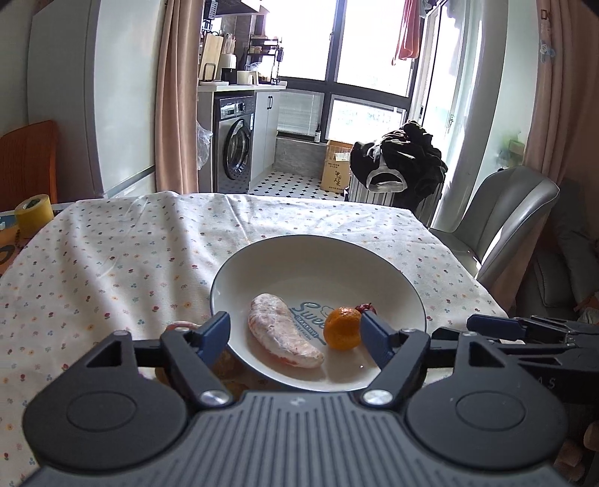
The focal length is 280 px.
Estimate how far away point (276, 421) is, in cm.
5.0
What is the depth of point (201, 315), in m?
0.258
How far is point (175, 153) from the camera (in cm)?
109.3
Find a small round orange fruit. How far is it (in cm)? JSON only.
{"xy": [341, 325], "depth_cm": 23.2}
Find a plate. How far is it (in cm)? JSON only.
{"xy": [319, 274], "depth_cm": 32.2}
